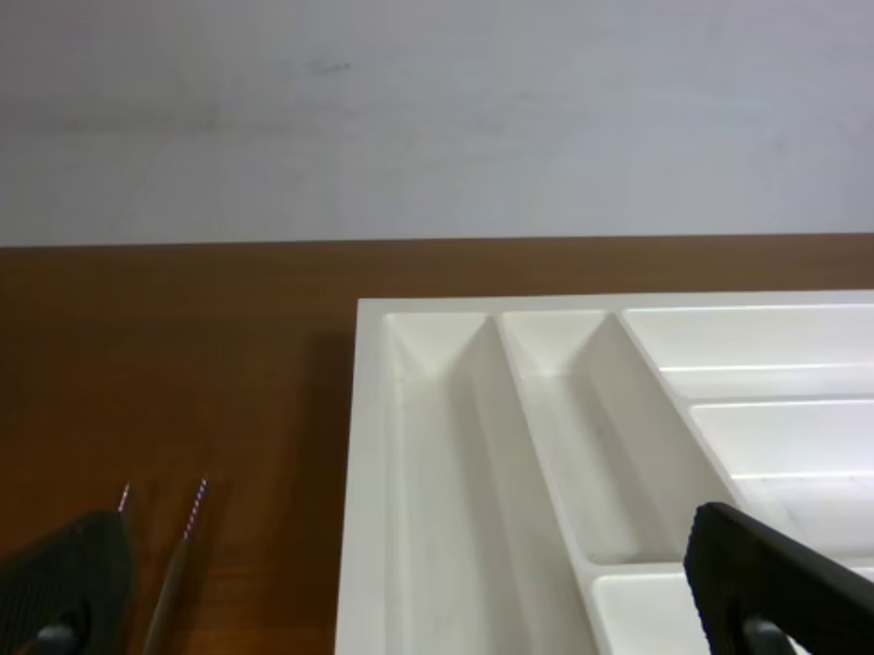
- Tell me how far the end effector's fingertips are from the tray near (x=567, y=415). (Unit: mm)
= 298
